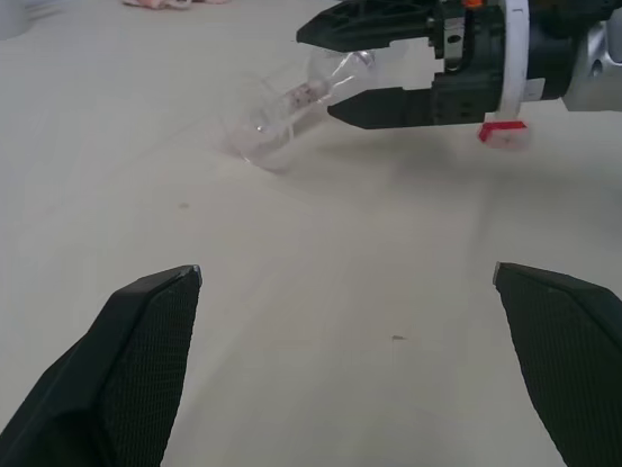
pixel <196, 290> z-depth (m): 0.10
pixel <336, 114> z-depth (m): 0.30
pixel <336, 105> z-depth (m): 0.29
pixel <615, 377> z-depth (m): 0.06
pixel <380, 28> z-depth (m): 0.24
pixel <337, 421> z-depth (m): 0.18
